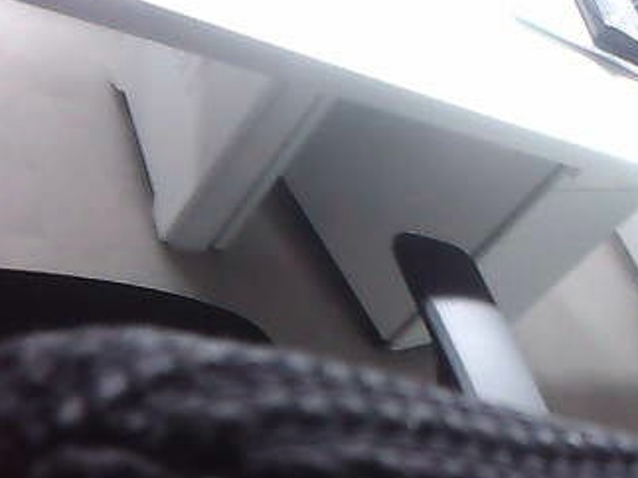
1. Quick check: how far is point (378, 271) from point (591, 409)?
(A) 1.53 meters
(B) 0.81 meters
B
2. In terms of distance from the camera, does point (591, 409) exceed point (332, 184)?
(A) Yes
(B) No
A
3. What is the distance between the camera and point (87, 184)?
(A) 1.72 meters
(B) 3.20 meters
A
